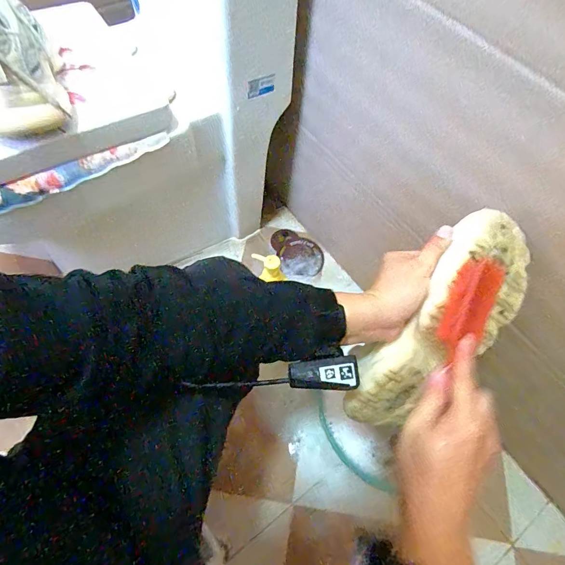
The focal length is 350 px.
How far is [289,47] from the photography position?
0.568 meters

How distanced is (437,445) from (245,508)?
545mm

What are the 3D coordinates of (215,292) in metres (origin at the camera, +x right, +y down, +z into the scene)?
(-0.064, 0.010, 0.337)

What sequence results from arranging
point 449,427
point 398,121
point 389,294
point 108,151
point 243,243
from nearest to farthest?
1. point 449,427
2. point 389,294
3. point 108,151
4. point 398,121
5. point 243,243

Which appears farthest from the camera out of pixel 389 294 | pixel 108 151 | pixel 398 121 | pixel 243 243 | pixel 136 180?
pixel 243 243

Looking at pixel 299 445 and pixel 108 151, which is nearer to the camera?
pixel 108 151

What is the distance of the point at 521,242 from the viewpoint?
0.389m

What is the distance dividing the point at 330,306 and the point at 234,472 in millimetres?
530

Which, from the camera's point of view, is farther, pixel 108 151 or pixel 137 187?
pixel 137 187

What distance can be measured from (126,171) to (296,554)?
734 mm

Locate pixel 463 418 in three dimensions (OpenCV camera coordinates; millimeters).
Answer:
(152, 114, 296)

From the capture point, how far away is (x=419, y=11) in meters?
0.558

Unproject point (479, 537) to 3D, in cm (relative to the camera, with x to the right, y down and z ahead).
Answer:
(38.2, 49.3, 68.3)

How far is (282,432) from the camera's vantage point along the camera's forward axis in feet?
2.444

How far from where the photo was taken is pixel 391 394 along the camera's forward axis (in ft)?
1.358

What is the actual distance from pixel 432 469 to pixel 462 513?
0.040m

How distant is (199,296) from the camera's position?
1.088ft

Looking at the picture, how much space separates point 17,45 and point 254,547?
0.848 metres

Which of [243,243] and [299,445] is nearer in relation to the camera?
[299,445]

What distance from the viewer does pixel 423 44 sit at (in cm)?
59.4

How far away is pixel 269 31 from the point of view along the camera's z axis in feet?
1.775

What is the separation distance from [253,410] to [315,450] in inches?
5.97

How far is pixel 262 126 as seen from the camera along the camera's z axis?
26.67 inches
